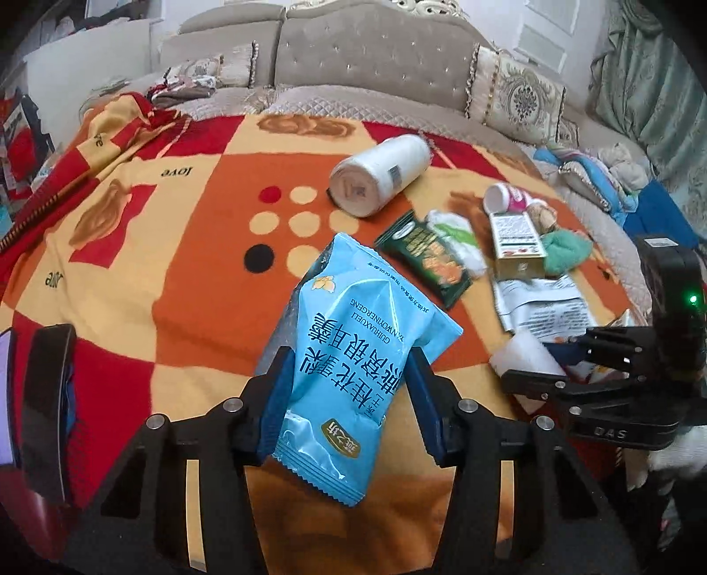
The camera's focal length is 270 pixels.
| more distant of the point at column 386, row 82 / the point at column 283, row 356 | the point at column 386, row 82 |
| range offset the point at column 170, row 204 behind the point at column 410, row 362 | 15.3 centimetres |
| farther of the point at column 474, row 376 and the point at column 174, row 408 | the point at column 474, row 376 |
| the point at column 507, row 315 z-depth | 21.7 centimetres |
